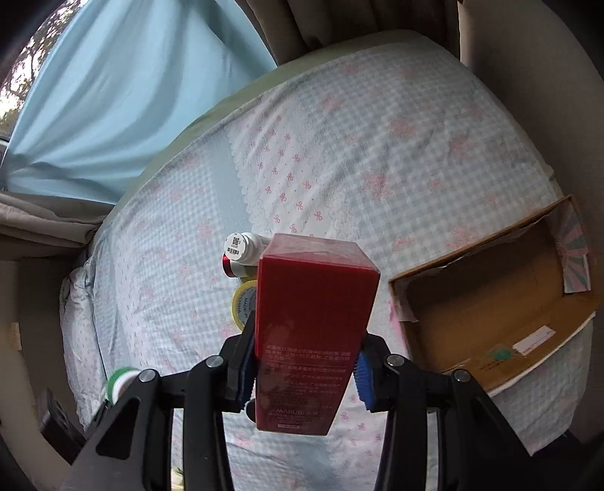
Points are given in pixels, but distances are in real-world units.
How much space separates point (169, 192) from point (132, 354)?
526 millimetres

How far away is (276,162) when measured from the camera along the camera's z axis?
0.419m

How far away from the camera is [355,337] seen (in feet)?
0.280

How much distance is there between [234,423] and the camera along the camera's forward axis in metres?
0.396

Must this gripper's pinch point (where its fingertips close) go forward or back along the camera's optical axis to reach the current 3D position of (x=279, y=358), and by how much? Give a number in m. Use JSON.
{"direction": "back", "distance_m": 0.042}

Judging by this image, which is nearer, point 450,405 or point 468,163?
point 450,405

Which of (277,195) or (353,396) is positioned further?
(277,195)

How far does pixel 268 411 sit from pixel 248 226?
36.9cm

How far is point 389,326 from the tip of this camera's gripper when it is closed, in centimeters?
24.2

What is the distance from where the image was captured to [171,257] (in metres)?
0.503

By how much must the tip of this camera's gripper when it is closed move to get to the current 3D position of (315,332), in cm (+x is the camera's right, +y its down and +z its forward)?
(0.4, -0.9, -4.5)

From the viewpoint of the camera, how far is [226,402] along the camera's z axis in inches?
2.51

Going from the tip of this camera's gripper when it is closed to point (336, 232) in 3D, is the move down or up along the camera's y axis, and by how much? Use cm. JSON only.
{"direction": "up", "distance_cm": 7.7}

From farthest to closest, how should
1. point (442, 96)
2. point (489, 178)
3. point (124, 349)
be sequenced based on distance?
point (124, 349), point (442, 96), point (489, 178)

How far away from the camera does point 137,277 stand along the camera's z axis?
556 mm

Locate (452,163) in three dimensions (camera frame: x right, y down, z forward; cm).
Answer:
(24.5, -15.6, 29.9)

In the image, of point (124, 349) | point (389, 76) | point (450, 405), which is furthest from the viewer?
point (124, 349)

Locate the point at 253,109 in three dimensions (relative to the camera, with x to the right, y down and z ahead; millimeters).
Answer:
(-114, -344, 447)

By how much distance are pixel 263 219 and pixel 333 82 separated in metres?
0.336

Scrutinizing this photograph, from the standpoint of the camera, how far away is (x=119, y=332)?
595 millimetres

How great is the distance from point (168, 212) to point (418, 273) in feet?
1.902

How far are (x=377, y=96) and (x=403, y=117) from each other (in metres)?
0.073

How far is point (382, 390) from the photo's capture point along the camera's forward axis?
0.219 feet

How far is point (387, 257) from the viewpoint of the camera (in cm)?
33.3

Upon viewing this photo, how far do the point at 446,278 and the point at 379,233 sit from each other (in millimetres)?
124

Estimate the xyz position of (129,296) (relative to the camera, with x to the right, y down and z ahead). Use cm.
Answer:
(-54.3, 12.0, 57.0)

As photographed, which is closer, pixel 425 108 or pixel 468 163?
pixel 468 163
